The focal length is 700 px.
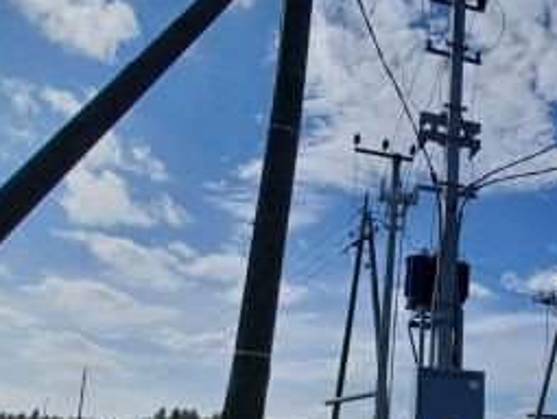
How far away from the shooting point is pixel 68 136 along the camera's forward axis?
4.53m

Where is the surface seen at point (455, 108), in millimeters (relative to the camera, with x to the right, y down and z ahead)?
(2370, -1335, 9266)

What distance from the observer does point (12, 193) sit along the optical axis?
4.27 m

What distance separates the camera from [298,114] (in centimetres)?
518

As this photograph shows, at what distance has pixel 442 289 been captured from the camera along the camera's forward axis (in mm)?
8291

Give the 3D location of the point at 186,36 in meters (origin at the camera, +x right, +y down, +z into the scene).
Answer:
(-0.55, -1.09, 4.98)

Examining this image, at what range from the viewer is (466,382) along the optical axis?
759 centimetres

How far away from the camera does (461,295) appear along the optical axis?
9.11 meters

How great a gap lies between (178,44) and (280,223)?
1.31 m

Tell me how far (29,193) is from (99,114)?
65cm

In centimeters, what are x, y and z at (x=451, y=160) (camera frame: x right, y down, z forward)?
(227, -64, 902)

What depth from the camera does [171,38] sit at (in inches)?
195

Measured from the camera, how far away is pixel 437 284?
27.3ft

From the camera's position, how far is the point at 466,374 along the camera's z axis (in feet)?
25.0
